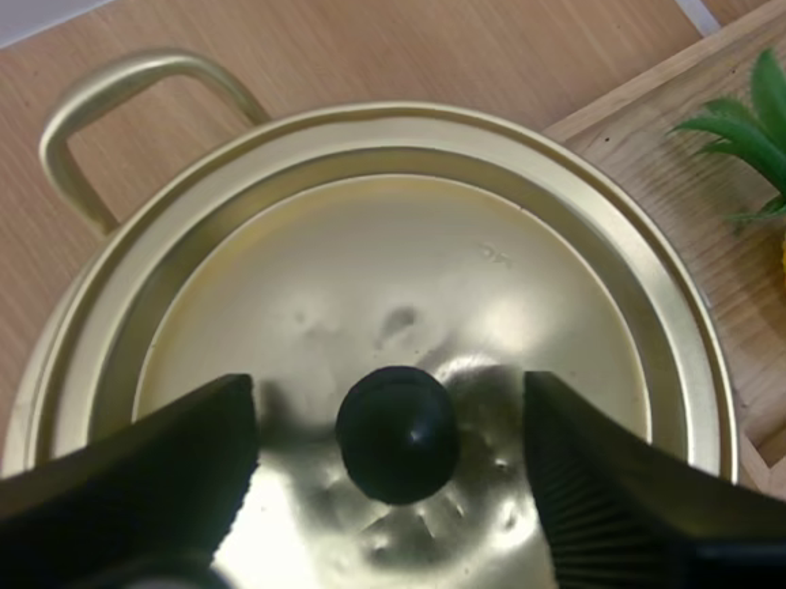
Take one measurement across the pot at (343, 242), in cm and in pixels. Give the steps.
True span ≈ 16.9 cm
Opposite edges: (62, 301), (726, 380)
Span in pixels = √((726 − 62)² + (380 − 301)²) = 669 px
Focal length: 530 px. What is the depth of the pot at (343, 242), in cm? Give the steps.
Distance = focal length × true span / span in pixels = 530 × 16.9 / 669 = 13.4 cm
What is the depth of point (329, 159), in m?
0.143
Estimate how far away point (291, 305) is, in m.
0.137
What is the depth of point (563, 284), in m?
0.146
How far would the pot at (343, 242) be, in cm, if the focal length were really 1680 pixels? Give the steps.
Distance = focal length × true span / span in pixels = 1680 × 16.9 / 669 = 42.4 cm
